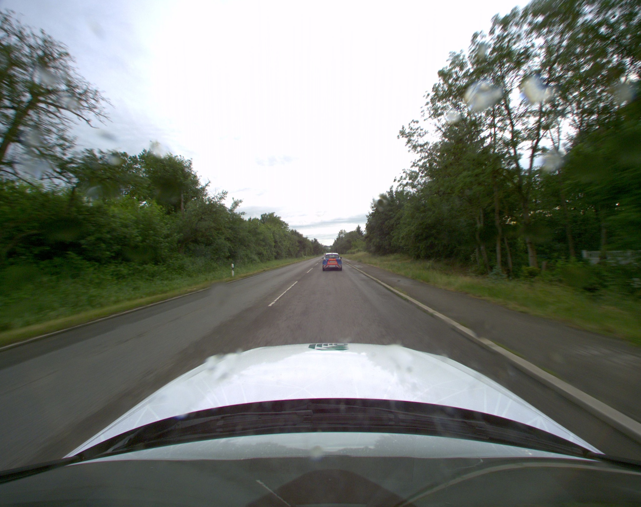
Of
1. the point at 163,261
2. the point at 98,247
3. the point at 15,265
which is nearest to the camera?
the point at 15,265

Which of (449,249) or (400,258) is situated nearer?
(449,249)

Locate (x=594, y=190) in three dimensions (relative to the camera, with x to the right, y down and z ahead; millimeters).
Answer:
(7869, -1782, 6994)

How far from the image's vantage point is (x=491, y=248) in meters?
16.9

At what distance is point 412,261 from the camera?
21.4m

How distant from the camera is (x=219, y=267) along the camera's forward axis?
71.3 feet

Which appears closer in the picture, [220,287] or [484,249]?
[220,287]

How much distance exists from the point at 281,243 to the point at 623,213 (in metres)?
48.6

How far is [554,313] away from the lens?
5.06 m

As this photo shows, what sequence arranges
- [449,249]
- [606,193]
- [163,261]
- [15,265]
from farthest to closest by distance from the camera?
[449,249] → [163,261] → [15,265] → [606,193]

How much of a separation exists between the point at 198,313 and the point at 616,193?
37.3ft

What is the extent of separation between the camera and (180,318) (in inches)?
242

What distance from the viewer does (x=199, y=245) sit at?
2256 centimetres

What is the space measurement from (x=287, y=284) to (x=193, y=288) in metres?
4.45

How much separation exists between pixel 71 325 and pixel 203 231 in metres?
16.0

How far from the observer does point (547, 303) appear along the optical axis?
562cm

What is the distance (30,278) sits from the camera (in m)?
9.03

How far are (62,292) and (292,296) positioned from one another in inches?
296

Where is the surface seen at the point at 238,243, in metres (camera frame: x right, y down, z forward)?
(-9.55, -0.96, 26.37)

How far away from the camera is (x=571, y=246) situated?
15763 mm

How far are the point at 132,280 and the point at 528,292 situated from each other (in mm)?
16372

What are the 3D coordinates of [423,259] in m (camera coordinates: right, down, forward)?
(8.95, 0.64, 21.87)

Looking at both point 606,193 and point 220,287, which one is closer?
point 606,193
